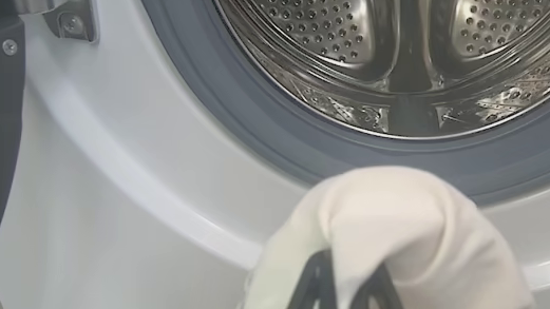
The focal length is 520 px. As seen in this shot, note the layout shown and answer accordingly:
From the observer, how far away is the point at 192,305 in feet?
1.353

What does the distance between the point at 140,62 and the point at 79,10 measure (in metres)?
0.042

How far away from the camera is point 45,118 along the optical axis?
33.6 cm

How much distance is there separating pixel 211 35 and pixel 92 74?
7.5 centimetres

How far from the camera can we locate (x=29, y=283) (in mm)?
421

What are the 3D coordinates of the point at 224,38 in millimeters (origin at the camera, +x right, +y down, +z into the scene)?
(-32, -76, 351)

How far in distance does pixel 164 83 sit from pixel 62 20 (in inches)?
2.49

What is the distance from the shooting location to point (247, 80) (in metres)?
0.352

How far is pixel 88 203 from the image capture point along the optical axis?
367 mm

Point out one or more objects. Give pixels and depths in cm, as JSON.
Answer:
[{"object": "blue-grey gasket", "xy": [157, 15], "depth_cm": 31.0}]

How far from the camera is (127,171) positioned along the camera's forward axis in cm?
36.0

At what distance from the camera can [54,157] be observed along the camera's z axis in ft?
1.149

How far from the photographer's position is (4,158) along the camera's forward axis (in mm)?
282

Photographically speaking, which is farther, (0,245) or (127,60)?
(0,245)

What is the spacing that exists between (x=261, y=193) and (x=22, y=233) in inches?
6.64

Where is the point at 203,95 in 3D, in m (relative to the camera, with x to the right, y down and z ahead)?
(-0.044, -0.037, 0.335)
